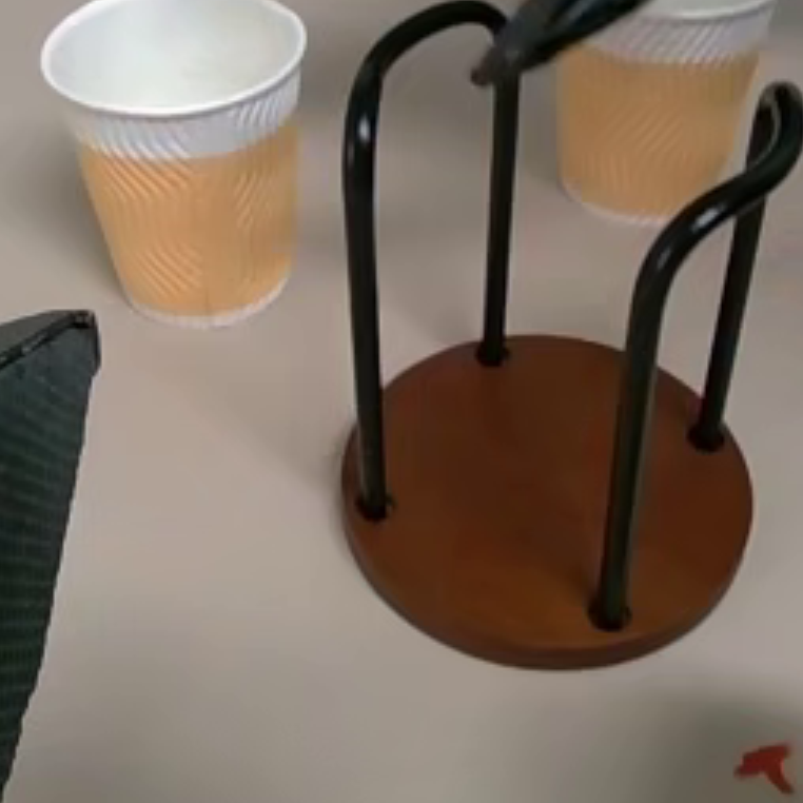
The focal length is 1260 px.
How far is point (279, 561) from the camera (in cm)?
31.5
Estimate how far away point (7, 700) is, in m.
0.083
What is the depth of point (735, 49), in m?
0.371
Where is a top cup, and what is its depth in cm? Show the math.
Pixel: (172, 77)
Opposite edges: (80, 153), (295, 153)
Apparent size = 295 - 80 = 215 px
Physical size ≈ 6.0 cm
Depth = focal length × physical size / apparent size = 1260 × 6.0 / 215 = 35.2 cm
